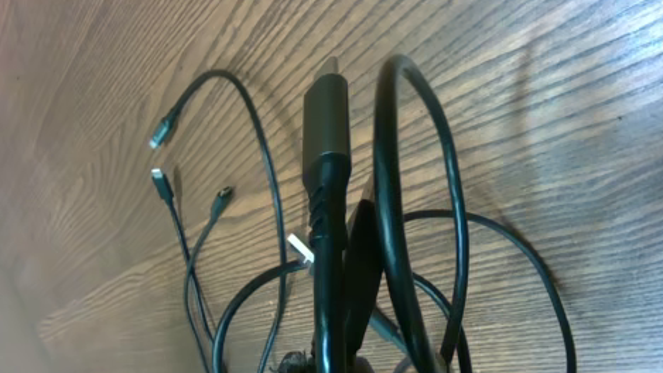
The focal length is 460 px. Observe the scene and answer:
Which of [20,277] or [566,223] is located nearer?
[566,223]

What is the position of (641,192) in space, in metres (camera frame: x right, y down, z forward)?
(0.129, 0.003, 0.187)

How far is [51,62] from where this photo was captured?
0.50m

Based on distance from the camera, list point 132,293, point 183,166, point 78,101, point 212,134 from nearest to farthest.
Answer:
point 212,134
point 183,166
point 78,101
point 132,293

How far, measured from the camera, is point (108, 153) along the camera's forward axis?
476 millimetres

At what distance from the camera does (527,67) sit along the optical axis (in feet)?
0.67

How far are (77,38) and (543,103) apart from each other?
43.8cm

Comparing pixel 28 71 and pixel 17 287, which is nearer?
pixel 28 71

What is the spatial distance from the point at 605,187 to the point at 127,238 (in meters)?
0.46

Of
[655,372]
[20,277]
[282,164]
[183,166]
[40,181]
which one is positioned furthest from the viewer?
[20,277]

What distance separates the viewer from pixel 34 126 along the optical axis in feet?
1.92

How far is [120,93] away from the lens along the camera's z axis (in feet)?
1.41

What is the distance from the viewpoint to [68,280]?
66.0 centimetres

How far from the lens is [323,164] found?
0.310 feet

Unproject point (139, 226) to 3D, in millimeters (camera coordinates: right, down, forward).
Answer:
(-198, 42, 475)

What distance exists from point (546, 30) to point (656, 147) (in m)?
0.07

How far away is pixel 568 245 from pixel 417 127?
0.09 meters

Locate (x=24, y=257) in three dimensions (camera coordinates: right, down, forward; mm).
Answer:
(-513, 120, 767)

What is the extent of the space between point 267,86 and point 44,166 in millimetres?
442

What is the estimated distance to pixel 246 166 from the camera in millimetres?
342

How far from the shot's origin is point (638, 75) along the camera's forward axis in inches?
7.03

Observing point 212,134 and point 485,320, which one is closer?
point 485,320

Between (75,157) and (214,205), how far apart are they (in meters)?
0.25
